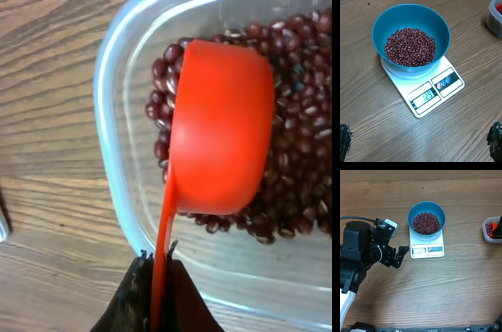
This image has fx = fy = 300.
The camera depth at the orange-red scoop at pixel (x=218, y=129) is 0.08 meters.
Judging by eye, the point at (x=108, y=242) is 0.23 meters from the camera.
The point at (x=45, y=115) sits 0.22 meters from the camera.
In camera coordinates, the point at (x=175, y=276) has a depth of 0.08 meters.
The straight-line distance between the point at (x=186, y=80) and the orange-red scoop at pixel (x=218, y=129) is 0.02 meters.
